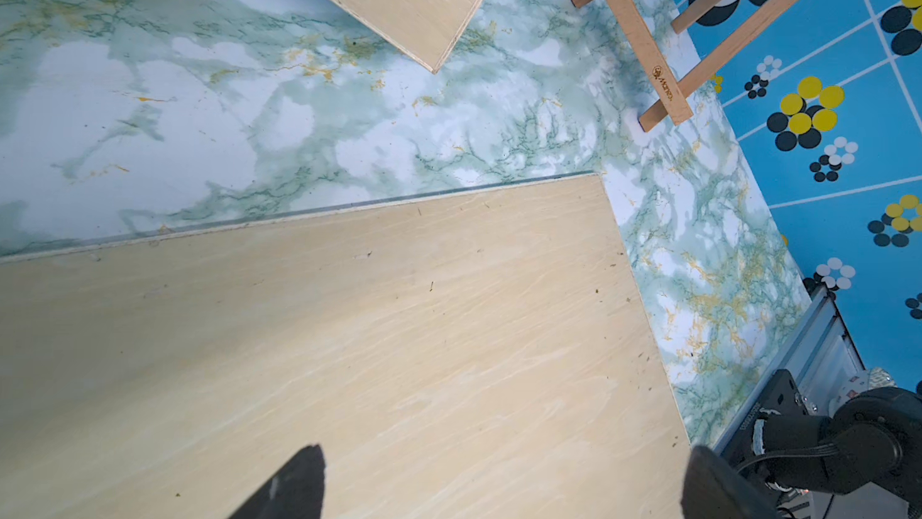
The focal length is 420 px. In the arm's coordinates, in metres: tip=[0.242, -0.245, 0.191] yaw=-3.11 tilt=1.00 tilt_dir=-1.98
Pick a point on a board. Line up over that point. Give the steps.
Board: at (329, 365)
Spot straight below the gripper: (317, 442)
Error right in the picture ≈ 0.000 m
Error up in the picture ≈ 0.037 m
Picture right, in the arm's axes = (cos(yaw), sin(yaw)) = (cos(-3.11), sin(-3.11)) = (-1.000, -0.032)
Picture up, in the arm's axes = (-sin(yaw), cos(yaw)) = (0.032, -1.000)
Move = error right × picture right + error up × picture up = 0.000 × (-1.000, -0.032) + 0.037 × (0.032, -1.000) = (0.001, -0.037) m
Goal = tip + move = (0.242, -0.245) + (0.001, -0.037) = (0.243, -0.282) m
Distance to move = √(0.001² + (-0.037)²) = 0.037 m
Lined up already (within 0.02 m)? 0.037 ≥ 0.02, so no
